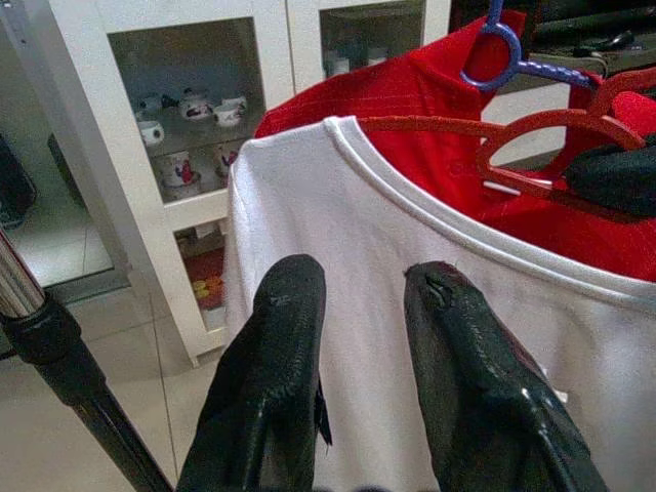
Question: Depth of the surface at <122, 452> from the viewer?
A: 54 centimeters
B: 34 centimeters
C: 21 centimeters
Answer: B: 34 centimeters

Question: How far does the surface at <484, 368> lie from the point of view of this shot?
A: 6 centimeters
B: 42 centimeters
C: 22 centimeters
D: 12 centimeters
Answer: A: 6 centimeters

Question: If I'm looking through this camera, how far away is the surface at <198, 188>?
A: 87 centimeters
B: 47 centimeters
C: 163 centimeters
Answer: A: 87 centimeters

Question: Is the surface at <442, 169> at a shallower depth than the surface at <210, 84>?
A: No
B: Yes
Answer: B: Yes

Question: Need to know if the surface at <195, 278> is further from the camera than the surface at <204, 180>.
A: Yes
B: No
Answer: A: Yes

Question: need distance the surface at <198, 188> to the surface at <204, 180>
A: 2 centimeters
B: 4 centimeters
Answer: A: 2 centimeters

